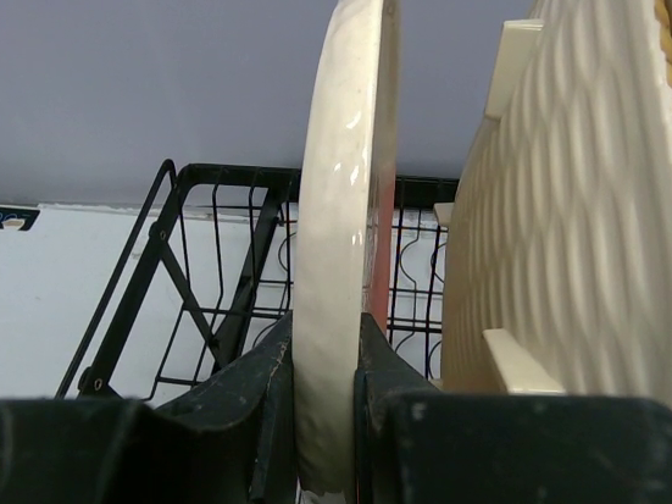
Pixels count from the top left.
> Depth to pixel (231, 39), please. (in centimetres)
45
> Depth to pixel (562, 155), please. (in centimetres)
12
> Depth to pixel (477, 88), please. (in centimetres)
46
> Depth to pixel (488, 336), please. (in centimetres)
13
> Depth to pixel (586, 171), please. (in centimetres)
11
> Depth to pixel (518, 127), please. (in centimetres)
15
